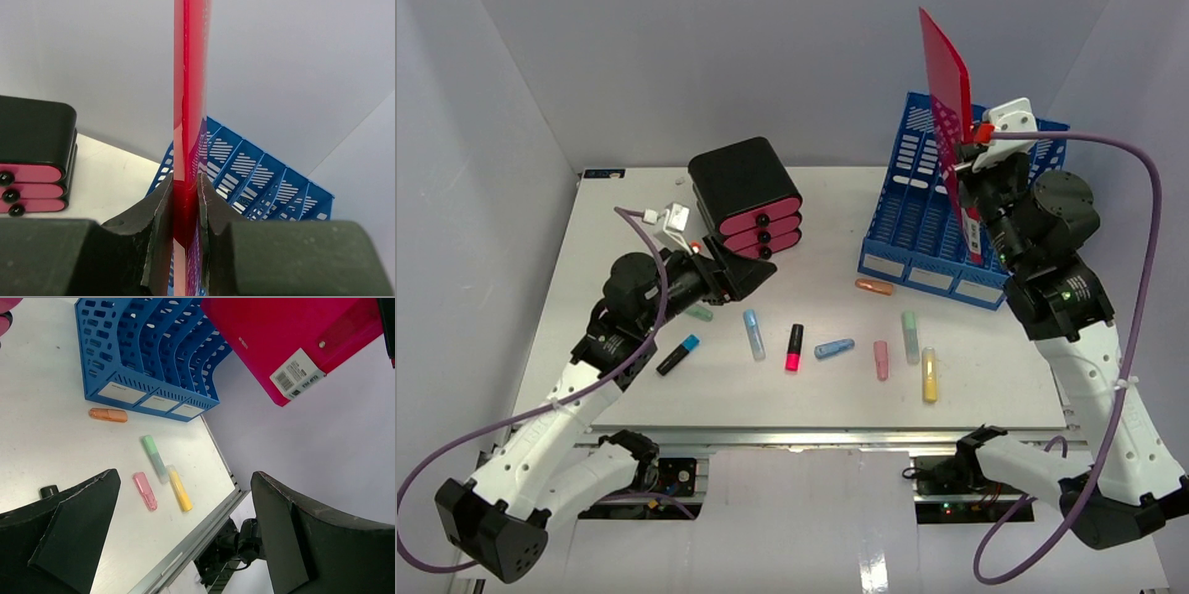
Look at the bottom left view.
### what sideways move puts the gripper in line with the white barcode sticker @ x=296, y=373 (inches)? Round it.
7 inches to the right

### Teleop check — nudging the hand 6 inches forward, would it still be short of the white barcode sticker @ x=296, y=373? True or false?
true

